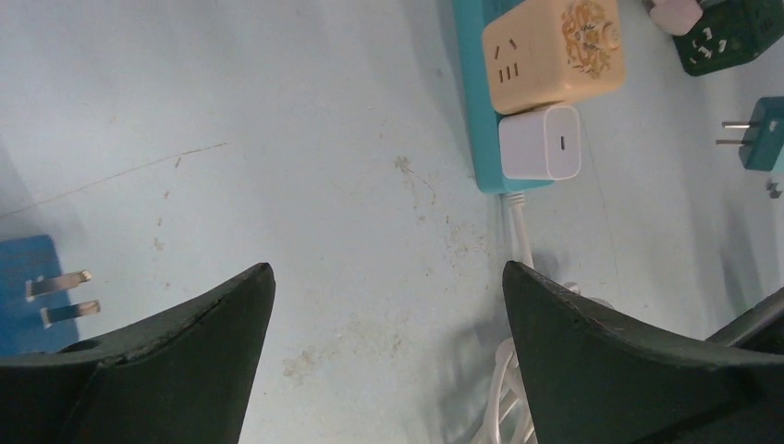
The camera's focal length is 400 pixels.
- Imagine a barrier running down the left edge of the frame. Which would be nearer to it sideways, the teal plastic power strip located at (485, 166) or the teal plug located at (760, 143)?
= the teal plastic power strip
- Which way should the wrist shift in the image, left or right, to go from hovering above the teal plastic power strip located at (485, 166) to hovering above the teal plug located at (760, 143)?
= right
